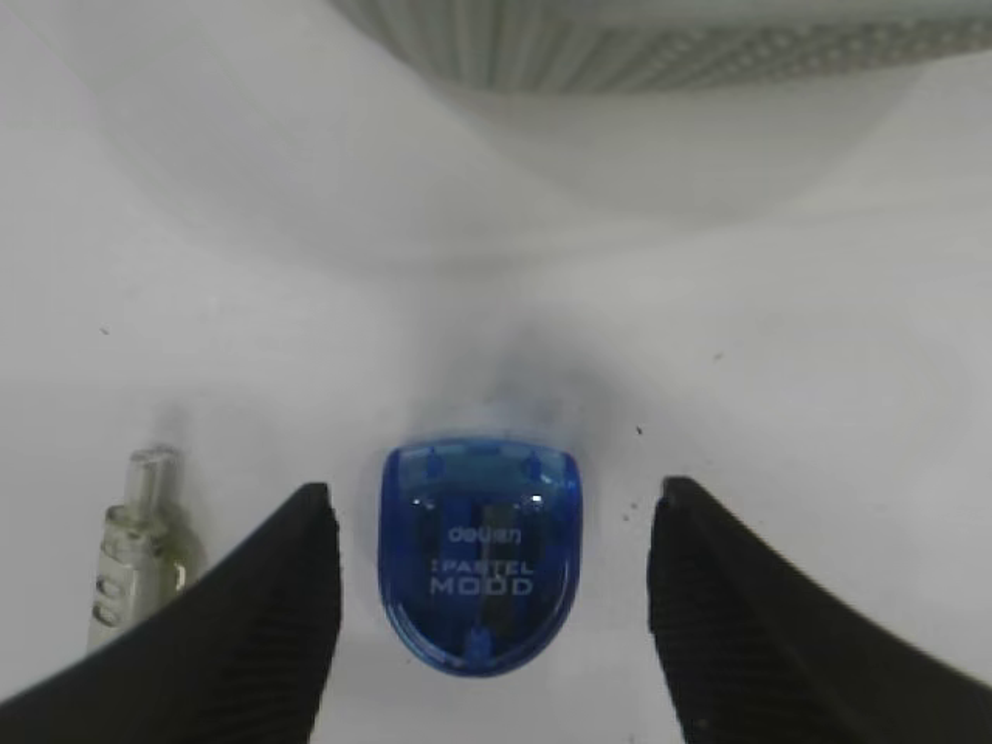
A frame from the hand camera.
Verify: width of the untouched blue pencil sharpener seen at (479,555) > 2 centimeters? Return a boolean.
True
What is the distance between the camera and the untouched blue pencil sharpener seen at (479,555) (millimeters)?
Roughly 134 millimeters from the viewpoint.
